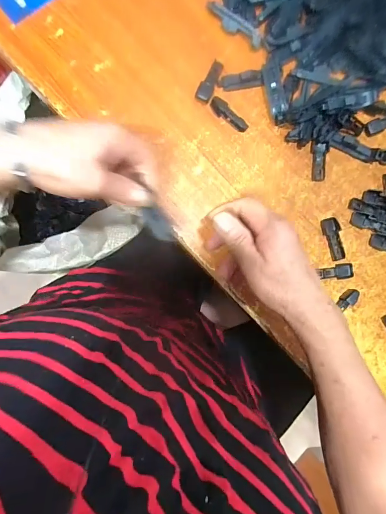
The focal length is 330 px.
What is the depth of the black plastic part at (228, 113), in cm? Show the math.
Edge pixels: (211, 99), (244, 131)
True size ≈ 5.3 cm
Size in pixels = √((244 - 211)² + (131 - 99)²) = 46 px
Distance from the camera = focal length · true size / size in pixels = 330 · 5.3 / 46 = 38.0 cm
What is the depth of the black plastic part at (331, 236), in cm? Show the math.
Edge pixels: (327, 217), (341, 260)
True size ≈ 5.2 cm
Size in pixels = √((341 - 327)² + (260 - 217)²) = 45 px
Distance from the camera = focal length · true size / size in pixels = 330 · 5.2 / 45 = 38.1 cm
